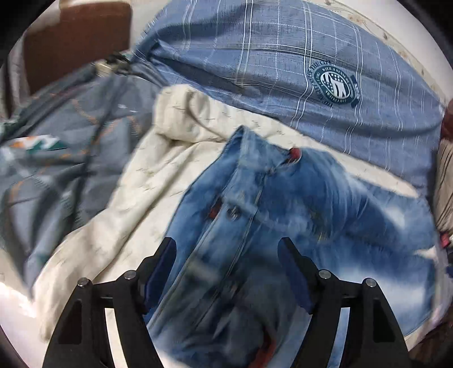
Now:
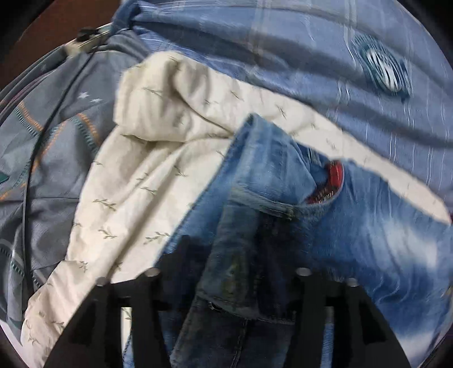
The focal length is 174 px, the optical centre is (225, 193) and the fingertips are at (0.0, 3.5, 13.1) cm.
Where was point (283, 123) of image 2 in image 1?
[259, 132]
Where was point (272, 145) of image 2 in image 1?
[256, 141]
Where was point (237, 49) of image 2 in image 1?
[226, 83]
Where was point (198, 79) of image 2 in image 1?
[203, 103]
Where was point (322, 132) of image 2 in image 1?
[286, 136]
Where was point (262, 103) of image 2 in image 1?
[244, 119]
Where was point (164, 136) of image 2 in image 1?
[183, 137]
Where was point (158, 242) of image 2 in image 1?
[180, 194]
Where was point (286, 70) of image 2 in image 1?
[260, 96]
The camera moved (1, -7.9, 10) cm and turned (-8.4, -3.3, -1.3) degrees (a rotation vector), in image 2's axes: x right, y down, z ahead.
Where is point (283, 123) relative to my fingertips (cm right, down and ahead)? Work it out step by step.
Same point in image 1: (259, 132)
Lens distortion: too large to triangulate
Depth by eye ≈ 22.3 cm
Right of the camera ≈ 8.2 cm
Down from the camera ≈ -10.0 cm
Offset = (right, down, depth) − fingertips = (8.2, -10.0, 22.3) − (0.0, 3.5, 13.1) = (8.2, -13.5, 9.2) cm
Between the fingers? no
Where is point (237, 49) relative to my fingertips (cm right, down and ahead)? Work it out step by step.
Same point in image 1: (226, 83)
Lens distortion: too large to triangulate
Depth by eye ≈ 19.7 cm
Right of the camera ≈ 1.7 cm
Down from the camera ≈ -22.0 cm
Offset = (right, down, depth) − fingertips = (1.7, -22.0, 19.7) − (0.0, 3.5, 13.1) = (1.7, -25.5, 6.6) cm
Between the fingers? no
